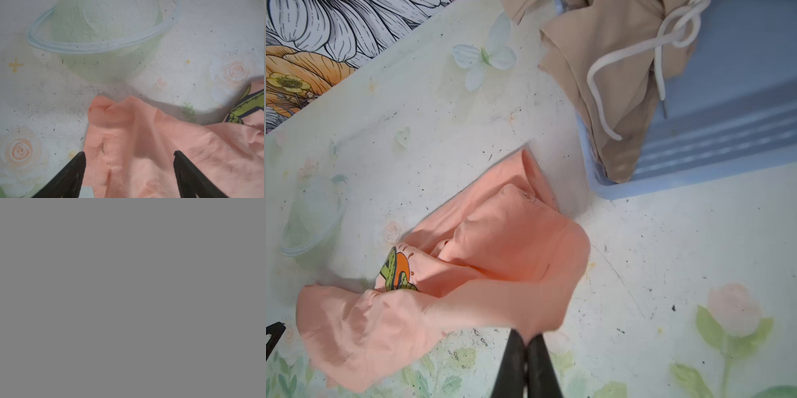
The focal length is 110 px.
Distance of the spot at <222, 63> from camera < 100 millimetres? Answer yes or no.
No

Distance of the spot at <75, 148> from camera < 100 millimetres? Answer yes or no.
No

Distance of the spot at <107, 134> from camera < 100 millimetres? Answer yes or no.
No

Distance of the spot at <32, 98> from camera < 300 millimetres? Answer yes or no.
Yes

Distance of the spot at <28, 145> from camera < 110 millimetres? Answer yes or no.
No

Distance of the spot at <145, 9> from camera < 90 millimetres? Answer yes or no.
No

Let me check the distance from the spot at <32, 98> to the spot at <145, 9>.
About 241 millimetres

